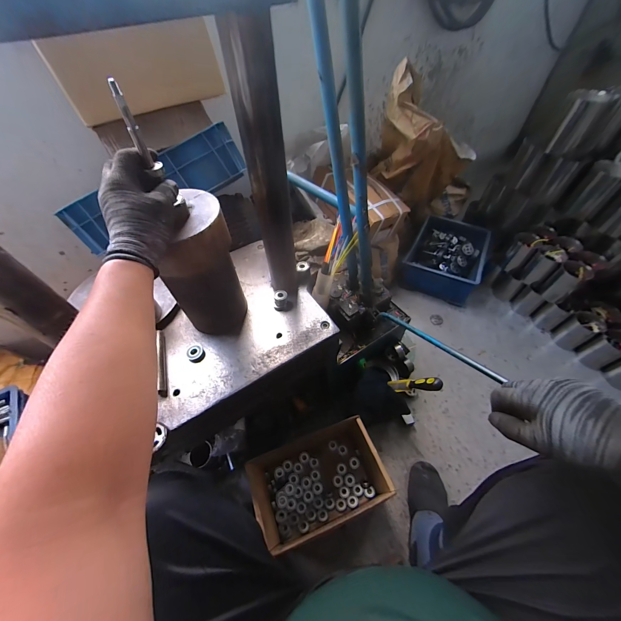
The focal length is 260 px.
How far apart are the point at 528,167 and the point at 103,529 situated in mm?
1453

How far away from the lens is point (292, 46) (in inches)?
31.39

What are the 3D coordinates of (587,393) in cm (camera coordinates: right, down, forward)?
(30.8, 9.3, 29.5)

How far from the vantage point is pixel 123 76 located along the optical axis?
537 millimetres

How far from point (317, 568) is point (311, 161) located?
1279mm

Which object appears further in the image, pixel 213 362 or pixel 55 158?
pixel 55 158

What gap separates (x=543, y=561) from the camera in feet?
1.111

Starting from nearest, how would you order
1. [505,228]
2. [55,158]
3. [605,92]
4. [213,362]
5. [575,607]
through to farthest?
[575,607], [213,362], [55,158], [605,92], [505,228]

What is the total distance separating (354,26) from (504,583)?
0.783m

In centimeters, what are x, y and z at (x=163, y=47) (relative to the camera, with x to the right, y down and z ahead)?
(-30.6, -54.6, 55.0)

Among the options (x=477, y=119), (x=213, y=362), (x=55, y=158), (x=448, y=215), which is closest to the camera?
(x=213, y=362)

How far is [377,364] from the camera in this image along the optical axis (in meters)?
0.824

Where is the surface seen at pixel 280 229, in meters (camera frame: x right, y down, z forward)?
(-0.056, -0.152, 0.497)

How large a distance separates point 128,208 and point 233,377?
0.329 meters

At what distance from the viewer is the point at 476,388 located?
865 millimetres

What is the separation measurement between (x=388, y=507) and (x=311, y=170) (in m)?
1.167

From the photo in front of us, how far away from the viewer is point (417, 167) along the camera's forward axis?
0.970 meters

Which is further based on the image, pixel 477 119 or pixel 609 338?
pixel 477 119

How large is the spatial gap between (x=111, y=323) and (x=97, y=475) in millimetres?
129

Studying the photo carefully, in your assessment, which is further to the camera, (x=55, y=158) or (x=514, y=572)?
(x=55, y=158)

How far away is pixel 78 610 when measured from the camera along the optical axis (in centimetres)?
14.2

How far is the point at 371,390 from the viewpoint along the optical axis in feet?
2.391

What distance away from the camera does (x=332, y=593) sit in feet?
1.100
